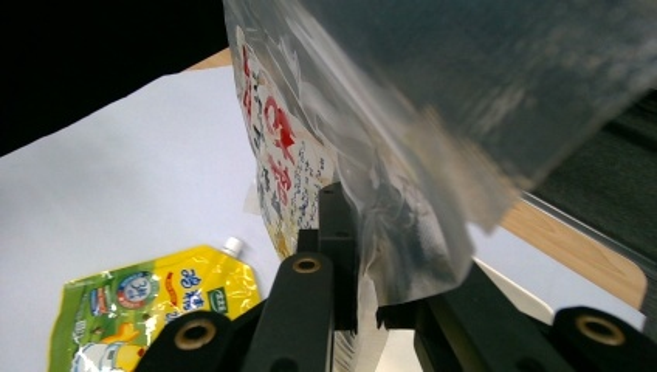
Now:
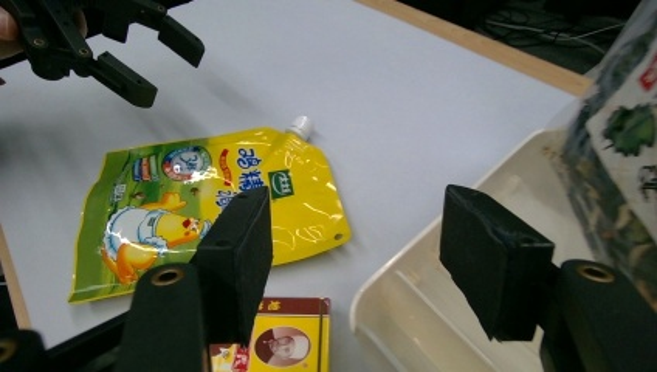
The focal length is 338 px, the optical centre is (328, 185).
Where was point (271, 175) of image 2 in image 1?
[210, 294]
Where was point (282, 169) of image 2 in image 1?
[219, 287]
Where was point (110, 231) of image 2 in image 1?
[75, 369]
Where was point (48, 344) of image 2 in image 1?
out of view
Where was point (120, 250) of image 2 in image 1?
out of view
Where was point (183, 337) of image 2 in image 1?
on the gripper
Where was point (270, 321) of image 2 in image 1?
out of view
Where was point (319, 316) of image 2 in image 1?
out of view
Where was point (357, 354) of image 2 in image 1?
out of view
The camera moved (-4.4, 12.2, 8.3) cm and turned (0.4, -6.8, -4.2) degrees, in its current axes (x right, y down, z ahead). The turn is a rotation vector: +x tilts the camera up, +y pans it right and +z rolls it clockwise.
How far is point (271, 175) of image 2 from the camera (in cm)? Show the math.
Same point in image 1: (210, 294)
Lens distortion: small
With the camera's turn undone = (210, 294) rotated by (-0.4, 6.8, 4.2) degrees = (246, 286)
Disparity in y = 286 - 175 = 111 px
Pixels from centre = 286 - 185 = 101 px
Depth = (focal length * move down - pixels from centre * move ahead) / disparity = (338 * 12.2 - 101 * 8.3) / 111 = (4123.6 - 838.3) / 111 = 3285.3 / 111 = 29.6 cm
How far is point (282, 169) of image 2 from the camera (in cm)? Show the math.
Same point in image 1: (219, 287)
Lens distortion: small
With the camera's turn undone = (219, 287) rotated by (-0.4, 6.8, 4.2) degrees = (255, 280)
Disparity in y = 280 - 169 = 111 px
Pixels from centre = 280 - 185 = 95 px
Depth = (focal length * move down - pixels from centre * move ahead) / disparity = (338 * 12.2 - 95 * 8.3) / 111 = (4123.6 - 788.5) / 111 = 3335.1 / 111 = 30.0 cm
